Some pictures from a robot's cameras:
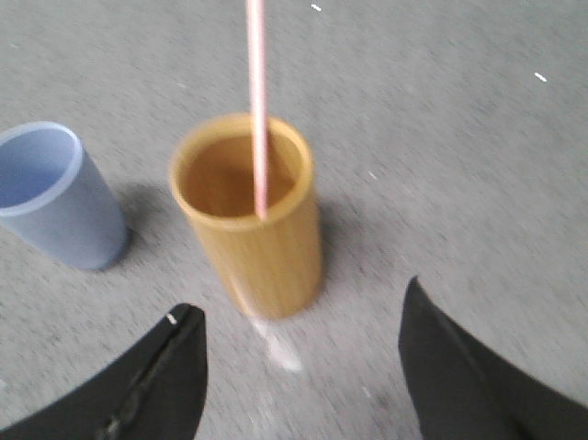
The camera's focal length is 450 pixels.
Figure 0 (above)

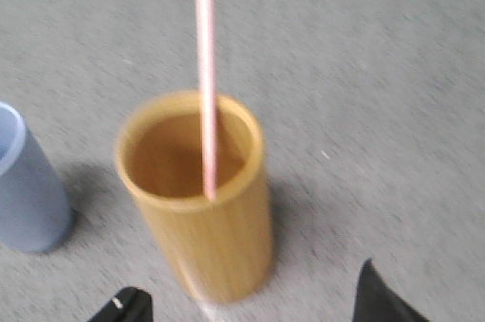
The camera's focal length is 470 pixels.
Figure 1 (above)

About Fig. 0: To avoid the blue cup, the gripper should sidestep right.
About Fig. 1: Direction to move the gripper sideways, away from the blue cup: right.
